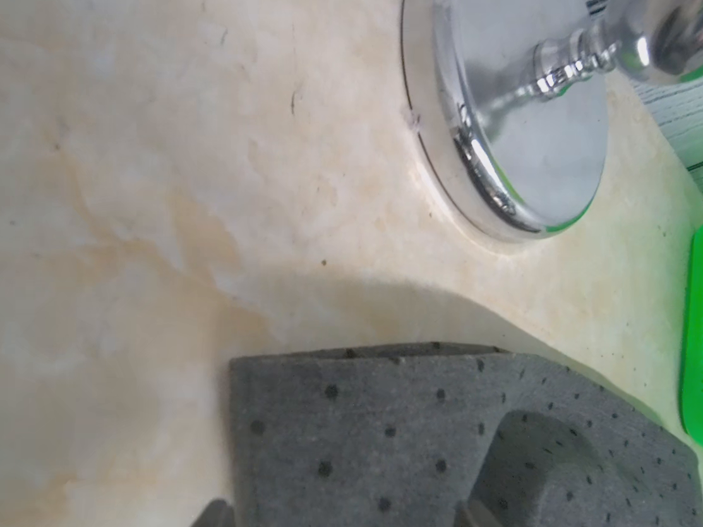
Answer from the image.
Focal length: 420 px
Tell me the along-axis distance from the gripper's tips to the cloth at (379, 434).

3.8 cm

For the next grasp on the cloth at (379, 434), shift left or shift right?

Right

